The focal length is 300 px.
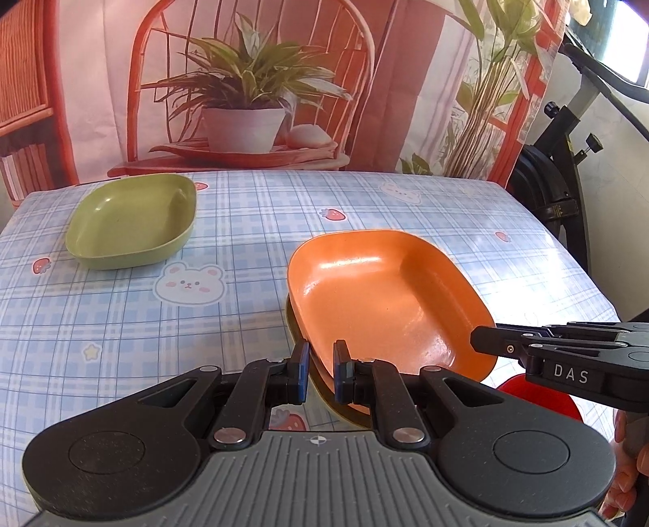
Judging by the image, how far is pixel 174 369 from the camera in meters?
0.203

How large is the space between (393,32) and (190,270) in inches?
19.90

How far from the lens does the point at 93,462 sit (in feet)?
0.132

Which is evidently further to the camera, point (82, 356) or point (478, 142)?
point (478, 142)

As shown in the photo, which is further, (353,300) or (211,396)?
(353,300)

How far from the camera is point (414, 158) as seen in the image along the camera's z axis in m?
0.629

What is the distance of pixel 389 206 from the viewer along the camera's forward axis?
1.340ft

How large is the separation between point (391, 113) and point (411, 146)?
100 millimetres

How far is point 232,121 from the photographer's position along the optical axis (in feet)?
1.494

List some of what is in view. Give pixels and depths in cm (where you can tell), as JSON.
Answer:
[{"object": "olive green plate", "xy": [293, 324]}, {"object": "orange plate", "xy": [385, 300], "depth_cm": 23.4}, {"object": "exercise bike", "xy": [568, 170], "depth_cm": 61.0}, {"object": "red stool", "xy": [540, 397], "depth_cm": 17.6}, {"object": "green bowl", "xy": [134, 221], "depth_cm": 30.2}]

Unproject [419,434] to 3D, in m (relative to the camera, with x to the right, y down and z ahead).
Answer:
(0.023, 0.036, 0.058)

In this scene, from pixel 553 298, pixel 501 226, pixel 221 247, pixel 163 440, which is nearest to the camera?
pixel 163 440

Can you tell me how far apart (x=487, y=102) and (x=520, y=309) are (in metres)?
0.510

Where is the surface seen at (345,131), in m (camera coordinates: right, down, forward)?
(0.053, -0.281, 0.546)

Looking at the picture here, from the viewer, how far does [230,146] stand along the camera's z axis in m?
0.488

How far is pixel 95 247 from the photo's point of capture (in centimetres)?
26.2

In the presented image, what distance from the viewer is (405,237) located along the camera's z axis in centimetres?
25.2

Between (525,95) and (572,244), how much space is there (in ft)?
1.426
